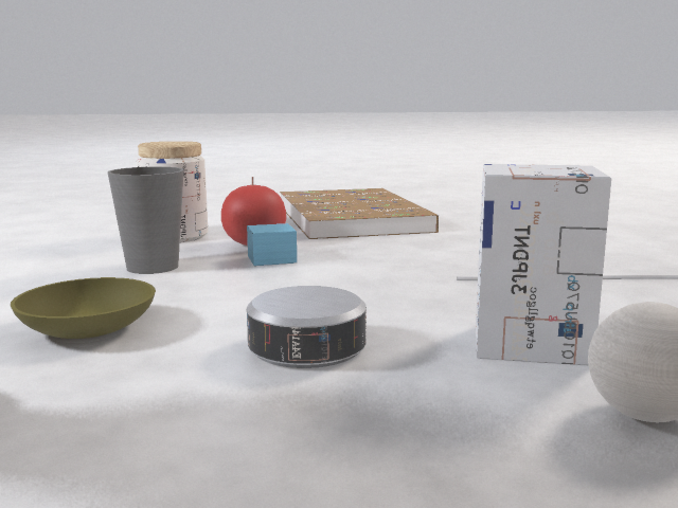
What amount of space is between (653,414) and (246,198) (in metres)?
0.518

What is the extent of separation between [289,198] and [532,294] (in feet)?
1.968

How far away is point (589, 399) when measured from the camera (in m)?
0.411

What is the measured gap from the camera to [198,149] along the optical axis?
827 mm

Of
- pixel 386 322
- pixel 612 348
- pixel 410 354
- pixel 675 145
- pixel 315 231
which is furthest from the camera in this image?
pixel 675 145

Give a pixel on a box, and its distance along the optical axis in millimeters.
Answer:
[540,261], 450 millimeters

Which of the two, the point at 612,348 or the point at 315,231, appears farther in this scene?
the point at 315,231

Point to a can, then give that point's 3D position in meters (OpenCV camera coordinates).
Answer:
[306, 326], at (-0.021, 0.047, 0.447)

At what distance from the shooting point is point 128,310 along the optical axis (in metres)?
0.501

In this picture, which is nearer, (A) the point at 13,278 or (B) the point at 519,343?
(B) the point at 519,343

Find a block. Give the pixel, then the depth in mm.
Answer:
[271,245], 720 mm

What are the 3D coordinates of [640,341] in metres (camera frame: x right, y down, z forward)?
(0.157, 0.046, 0.358)

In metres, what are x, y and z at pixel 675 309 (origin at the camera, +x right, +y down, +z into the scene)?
(0.182, 0.030, 0.371)

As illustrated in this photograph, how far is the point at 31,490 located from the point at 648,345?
0.312m

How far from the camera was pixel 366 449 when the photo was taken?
356mm

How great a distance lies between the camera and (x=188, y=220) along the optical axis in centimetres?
82.4

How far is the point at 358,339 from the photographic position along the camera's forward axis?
0.471 meters

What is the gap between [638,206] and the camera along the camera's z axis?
1.069 meters

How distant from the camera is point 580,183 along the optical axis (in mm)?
434

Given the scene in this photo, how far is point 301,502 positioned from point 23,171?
143.7 cm

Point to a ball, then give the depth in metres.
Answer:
(638, 361), 0.356 metres
